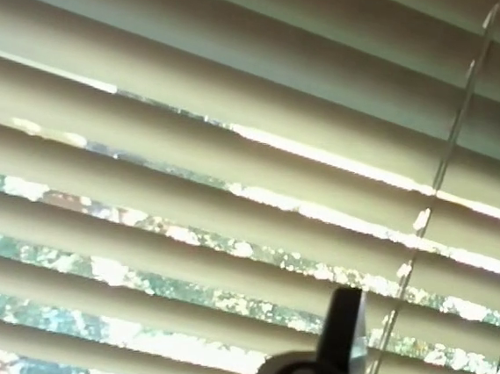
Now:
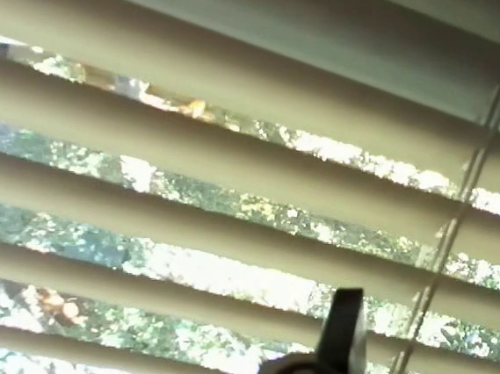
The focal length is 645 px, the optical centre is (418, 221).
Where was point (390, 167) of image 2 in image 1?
[380, 173]
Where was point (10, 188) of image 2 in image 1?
[112, 189]
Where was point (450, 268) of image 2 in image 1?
[425, 249]
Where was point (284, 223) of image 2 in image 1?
[303, 216]
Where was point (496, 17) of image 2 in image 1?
[450, 67]
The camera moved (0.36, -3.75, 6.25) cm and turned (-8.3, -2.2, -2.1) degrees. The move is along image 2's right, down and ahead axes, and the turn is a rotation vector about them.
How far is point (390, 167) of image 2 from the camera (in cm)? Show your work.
Match in image 1: (380, 173)
Lens distortion: small
Without the rotation = (380, 173) rotated by (8.3, 2.2, 2.1) degrees = (408, 77)
Shift in y = 77 - 167 = -90 px
Pixels from centre = 77 - 221 = -144 px
Depth = (focal length * move down - pixels from centre * move ahead) / shift = (645 * (-3.75) - (-144) * 6.25) / (-90) = (-2418.75 - (-900)) / (-90) = -1518.75 / (-90) = 16.9 cm
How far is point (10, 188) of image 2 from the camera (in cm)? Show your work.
Match in image 1: (112, 189)
Lens distortion: small
Without the rotation = (112, 189) rotated by (8.3, 2.2, 2.1) degrees = (139, 85)
Shift in x = 139 - 10 = 129 px
Pixels from centre = 139 - 418 = -279 px
Depth = (focal length * move right - pixels from centre * move ahead) / shift = (645 * 0.36 - (-279) * 6.25) / 129 = (232.2 - (-1743.75)) / 129 = 1975.95 / 129 = 15.3 cm
